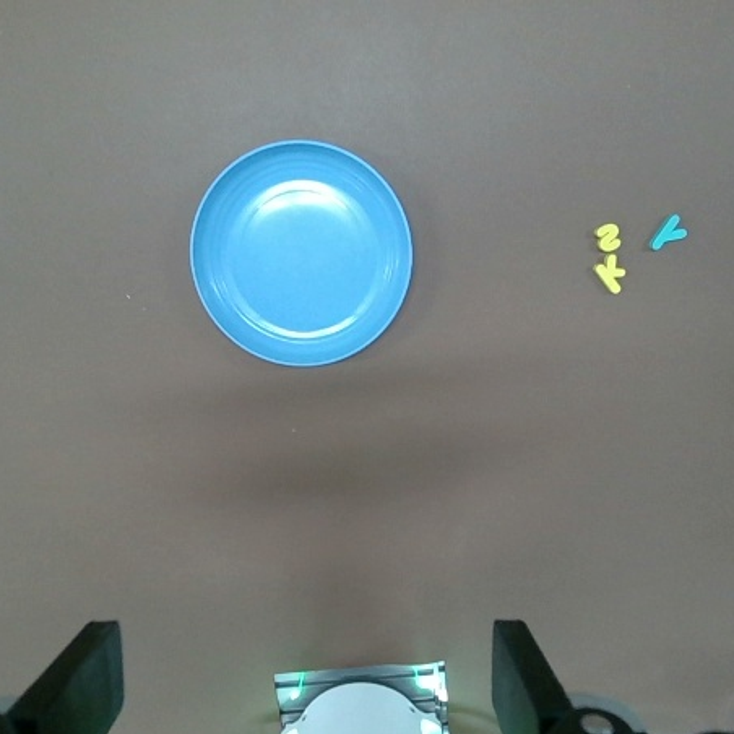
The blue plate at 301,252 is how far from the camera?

578 mm.

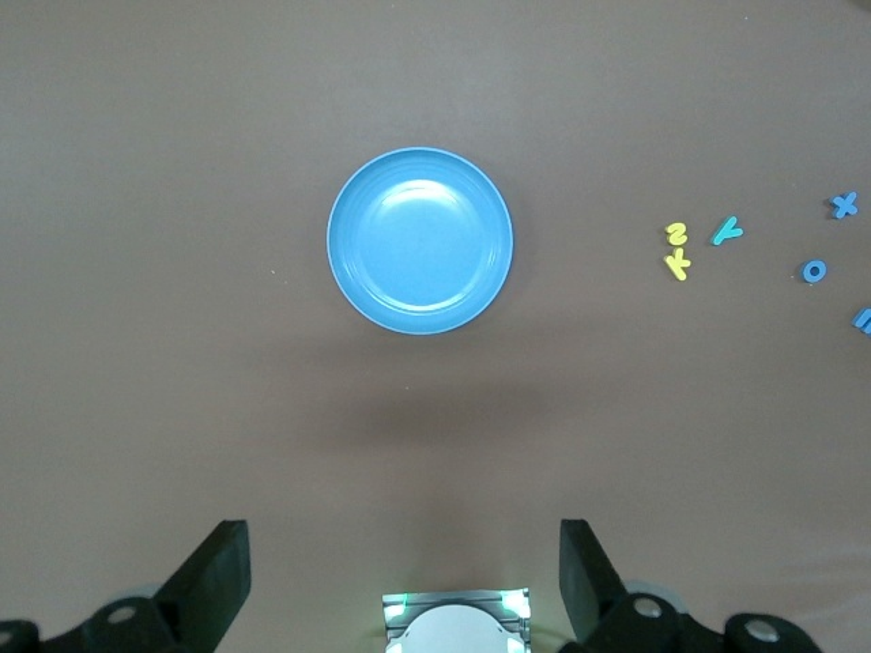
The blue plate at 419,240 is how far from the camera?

579 mm.

